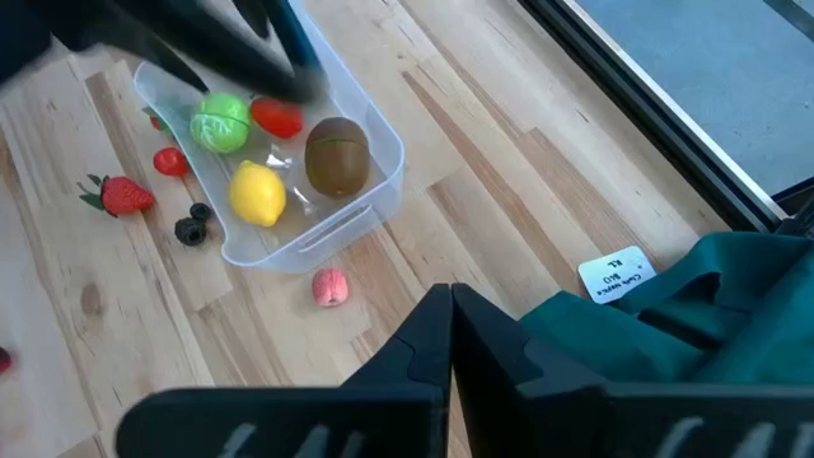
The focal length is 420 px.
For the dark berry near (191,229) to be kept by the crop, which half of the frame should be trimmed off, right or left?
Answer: Right
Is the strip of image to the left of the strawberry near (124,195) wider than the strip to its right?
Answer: No
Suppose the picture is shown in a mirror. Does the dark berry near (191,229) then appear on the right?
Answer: Yes
